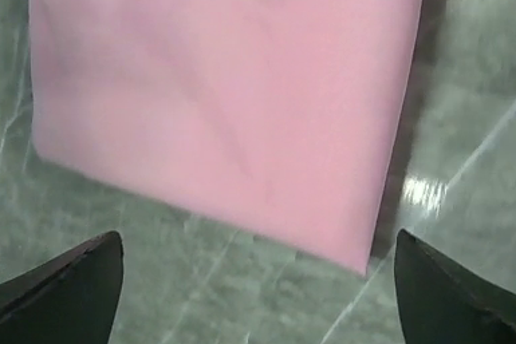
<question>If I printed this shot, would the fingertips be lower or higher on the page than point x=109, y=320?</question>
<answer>Higher.</answer>
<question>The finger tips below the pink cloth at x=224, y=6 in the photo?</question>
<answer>Yes.</answer>
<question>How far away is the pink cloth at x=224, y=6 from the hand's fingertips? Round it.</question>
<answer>16 centimeters.</answer>
